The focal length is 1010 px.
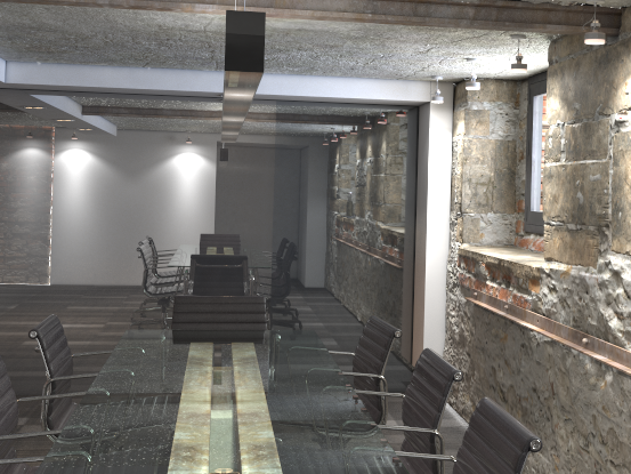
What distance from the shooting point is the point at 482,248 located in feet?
20.5

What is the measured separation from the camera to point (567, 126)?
4437 millimetres

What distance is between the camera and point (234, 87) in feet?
7.13

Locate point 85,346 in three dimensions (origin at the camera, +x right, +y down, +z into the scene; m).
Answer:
(-1.53, 0.72, 6.95)

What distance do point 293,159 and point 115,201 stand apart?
122 centimetres

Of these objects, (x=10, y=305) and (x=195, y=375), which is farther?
(x=10, y=305)

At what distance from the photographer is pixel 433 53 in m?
5.29

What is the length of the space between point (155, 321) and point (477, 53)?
301cm

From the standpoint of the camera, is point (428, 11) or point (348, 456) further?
point (428, 11)

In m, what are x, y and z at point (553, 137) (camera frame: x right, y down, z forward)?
(1.11, -0.46, 4.62)

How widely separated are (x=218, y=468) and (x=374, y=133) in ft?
15.3

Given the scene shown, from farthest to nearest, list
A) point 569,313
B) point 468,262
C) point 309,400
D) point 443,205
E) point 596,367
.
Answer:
point 443,205 > point 468,262 > point 569,313 > point 596,367 > point 309,400

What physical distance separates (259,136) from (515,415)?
2793 mm

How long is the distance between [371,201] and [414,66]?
1.37 metres

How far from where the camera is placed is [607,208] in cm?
394

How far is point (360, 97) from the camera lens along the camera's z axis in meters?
6.62

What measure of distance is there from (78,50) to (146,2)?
2217 mm

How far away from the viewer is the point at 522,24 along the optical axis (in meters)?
3.84

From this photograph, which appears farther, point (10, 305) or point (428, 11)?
point (10, 305)

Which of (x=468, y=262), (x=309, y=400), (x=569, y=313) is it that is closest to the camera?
(x=309, y=400)

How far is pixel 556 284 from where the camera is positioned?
4.56m

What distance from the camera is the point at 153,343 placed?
4.60 meters

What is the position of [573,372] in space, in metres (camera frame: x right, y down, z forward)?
(1.10, 0.58, 4.27)
